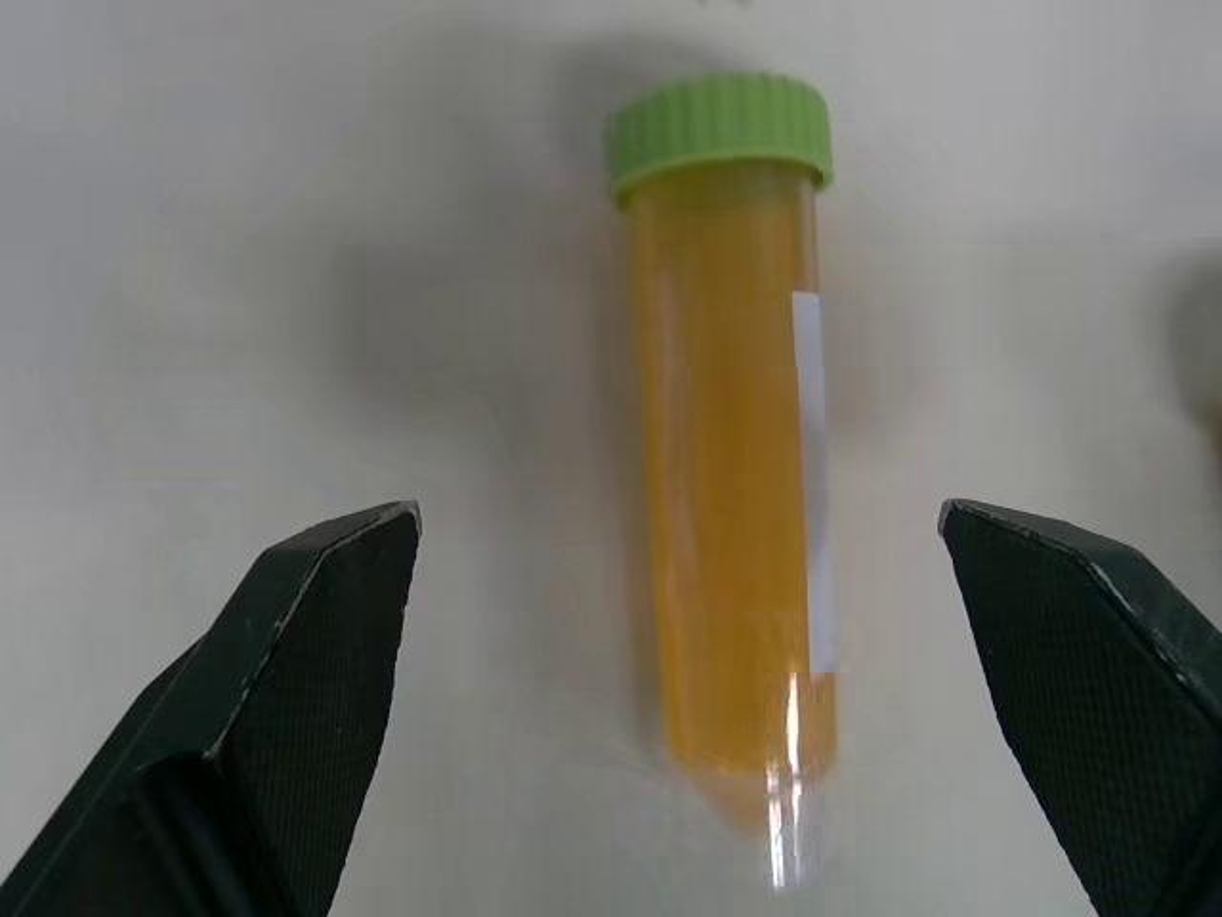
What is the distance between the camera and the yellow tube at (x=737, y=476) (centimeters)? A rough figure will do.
11 cm
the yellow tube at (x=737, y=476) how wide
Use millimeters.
29 mm
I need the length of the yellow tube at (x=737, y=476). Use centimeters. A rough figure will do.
11 cm
